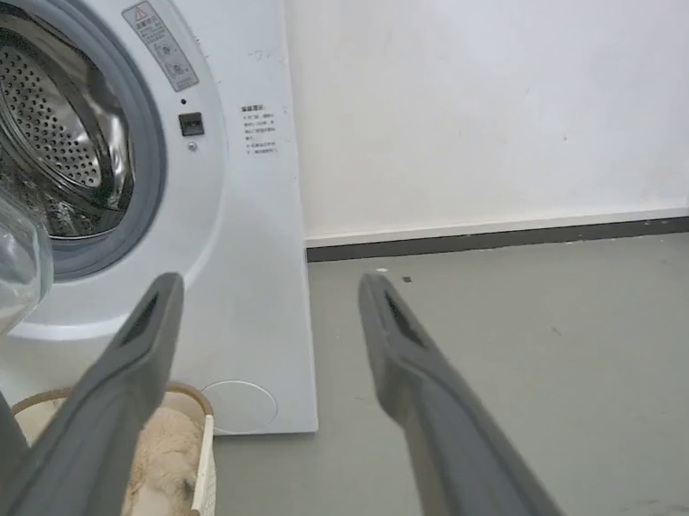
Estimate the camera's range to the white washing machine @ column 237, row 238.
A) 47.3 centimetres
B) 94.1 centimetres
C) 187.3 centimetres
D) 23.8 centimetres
A

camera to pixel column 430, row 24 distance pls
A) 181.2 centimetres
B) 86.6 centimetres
B

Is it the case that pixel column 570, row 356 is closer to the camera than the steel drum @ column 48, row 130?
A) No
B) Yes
A

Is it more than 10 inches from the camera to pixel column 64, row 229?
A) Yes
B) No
A

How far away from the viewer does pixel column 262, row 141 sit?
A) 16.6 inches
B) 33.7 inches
A

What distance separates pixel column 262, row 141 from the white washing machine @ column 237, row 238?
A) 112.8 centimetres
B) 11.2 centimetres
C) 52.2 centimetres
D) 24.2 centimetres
B

